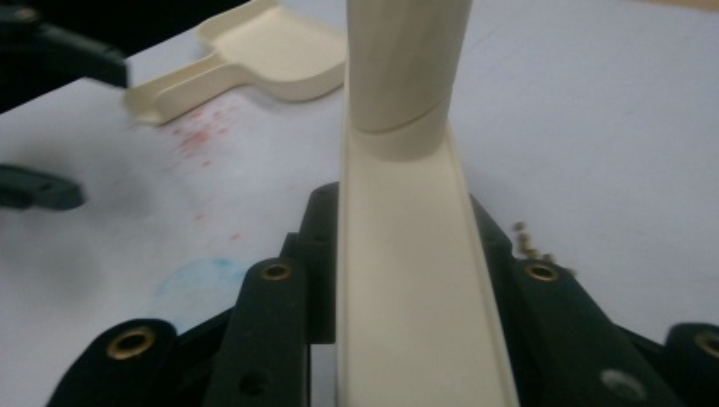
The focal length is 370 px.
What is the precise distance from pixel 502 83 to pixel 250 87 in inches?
7.39

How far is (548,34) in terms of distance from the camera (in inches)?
11.21

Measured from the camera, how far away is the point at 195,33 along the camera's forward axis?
333mm

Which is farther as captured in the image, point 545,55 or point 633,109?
point 545,55

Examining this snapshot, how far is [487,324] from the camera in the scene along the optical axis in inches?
2.66

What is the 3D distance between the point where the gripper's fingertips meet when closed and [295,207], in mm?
97

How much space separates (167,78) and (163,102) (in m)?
0.025

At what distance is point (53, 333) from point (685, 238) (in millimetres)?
285

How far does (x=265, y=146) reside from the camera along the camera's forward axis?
9.34 inches

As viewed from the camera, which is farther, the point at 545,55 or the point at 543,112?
the point at 545,55

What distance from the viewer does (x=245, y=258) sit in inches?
7.12

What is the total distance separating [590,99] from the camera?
0.227 m

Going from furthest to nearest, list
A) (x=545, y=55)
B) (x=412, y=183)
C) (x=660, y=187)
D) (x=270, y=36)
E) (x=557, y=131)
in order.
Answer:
1. (x=270, y=36)
2. (x=545, y=55)
3. (x=557, y=131)
4. (x=660, y=187)
5. (x=412, y=183)

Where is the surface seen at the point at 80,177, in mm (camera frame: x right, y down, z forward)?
(-184, -17, 242)

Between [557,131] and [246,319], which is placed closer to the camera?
[246,319]

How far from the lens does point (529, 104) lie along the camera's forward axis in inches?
9.09

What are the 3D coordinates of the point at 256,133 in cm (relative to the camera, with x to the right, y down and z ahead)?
(-6.9, -4.7, 24.9)

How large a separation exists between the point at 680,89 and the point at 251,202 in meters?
0.265

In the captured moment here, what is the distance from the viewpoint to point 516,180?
191 mm

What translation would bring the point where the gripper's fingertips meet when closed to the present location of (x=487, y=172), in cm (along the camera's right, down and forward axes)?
(6.0, -2.3, 8.6)

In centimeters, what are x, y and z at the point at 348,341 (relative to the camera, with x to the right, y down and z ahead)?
(-0.2, 2.5, 6.6)

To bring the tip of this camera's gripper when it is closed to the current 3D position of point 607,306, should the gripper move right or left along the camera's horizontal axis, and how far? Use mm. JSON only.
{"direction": "right", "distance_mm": 89}

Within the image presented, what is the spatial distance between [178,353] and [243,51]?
320 mm

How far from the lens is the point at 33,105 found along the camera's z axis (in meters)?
0.312

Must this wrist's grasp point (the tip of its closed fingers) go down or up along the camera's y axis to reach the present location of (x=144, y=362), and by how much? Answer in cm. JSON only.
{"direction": "down", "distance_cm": 1.7}

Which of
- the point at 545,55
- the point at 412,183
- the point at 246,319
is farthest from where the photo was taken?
the point at 545,55

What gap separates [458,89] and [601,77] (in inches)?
3.61
